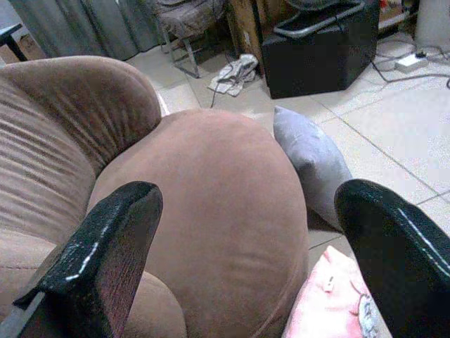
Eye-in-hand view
Q1. From the camera, how far is the cloth near (238, 73)? Answer in a sentence.
A1. Along the camera's viewing axis, the cloth near (238, 73) is 1.693 m out.

Q2. I'd like the real length of the cloth near (238, 73), please. Answer in a sentence.
A2. Judging from the image, the cloth near (238, 73) is about 0.295 m long.

Q3. checking depth order, the pink pillow near (335, 306) or the grey pillow near (318, 161) nearer the camera? Answer in a sentence.
A3. Comparing the pink pillow near (335, 306) and the grey pillow near (318, 161), the smaller distance from the camera belongs to the pink pillow.

